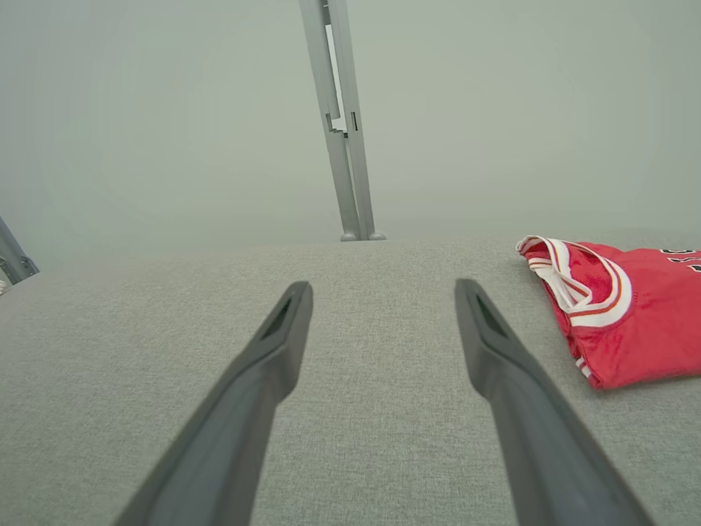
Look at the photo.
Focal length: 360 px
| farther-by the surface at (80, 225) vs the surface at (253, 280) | 0.526 meters |
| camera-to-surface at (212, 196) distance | 0.865 meters |
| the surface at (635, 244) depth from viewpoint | 0.413 meters |
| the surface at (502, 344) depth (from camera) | 0.084 meters |
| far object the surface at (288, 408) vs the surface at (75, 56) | the surface at (75, 56) |
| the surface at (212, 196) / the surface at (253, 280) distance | 0.488 meters |
